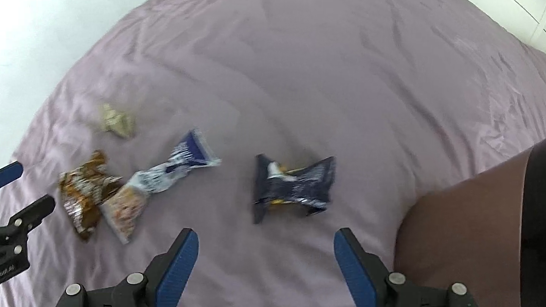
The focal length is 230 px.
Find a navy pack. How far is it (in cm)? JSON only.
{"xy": [294, 187], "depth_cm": 18.7}
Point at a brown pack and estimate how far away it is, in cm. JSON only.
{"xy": [83, 189], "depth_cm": 18.1}
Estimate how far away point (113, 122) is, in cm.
23.0
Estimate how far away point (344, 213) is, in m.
0.200
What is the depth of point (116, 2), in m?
0.748
